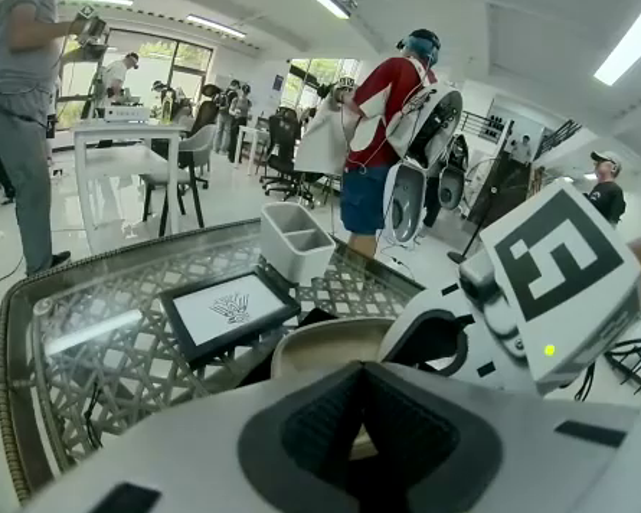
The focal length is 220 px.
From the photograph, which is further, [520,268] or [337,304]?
[337,304]

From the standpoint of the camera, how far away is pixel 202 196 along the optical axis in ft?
7.784

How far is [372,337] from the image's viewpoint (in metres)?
0.214

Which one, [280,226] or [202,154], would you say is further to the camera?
[202,154]

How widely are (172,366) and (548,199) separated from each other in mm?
345

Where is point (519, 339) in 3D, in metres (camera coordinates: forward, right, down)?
(0.085, 0.107, 0.047)

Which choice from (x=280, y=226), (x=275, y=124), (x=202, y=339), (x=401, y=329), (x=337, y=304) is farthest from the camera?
(x=275, y=124)

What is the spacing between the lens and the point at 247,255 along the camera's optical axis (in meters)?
0.408

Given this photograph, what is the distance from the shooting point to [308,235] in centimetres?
39.8

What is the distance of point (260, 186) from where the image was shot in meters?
3.163

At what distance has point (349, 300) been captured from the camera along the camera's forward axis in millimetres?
375

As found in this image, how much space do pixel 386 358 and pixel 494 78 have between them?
3.995 meters

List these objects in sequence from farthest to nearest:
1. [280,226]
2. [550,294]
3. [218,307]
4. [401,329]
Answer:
[280,226]
[218,307]
[401,329]
[550,294]

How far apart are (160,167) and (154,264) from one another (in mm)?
1150

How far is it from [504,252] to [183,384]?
0.971ft

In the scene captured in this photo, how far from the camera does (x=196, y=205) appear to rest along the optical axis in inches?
58.13

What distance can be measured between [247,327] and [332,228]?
86.93 inches

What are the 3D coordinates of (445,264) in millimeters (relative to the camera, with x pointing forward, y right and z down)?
(2353, 1514, 101)

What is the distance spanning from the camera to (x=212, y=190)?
259.7 centimetres

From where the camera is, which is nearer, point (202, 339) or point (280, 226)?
point (202, 339)

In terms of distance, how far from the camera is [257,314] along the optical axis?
0.884 ft

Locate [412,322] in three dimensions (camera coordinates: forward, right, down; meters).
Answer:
(0.170, 0.077, 0.057)

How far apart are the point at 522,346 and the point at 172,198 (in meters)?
1.549
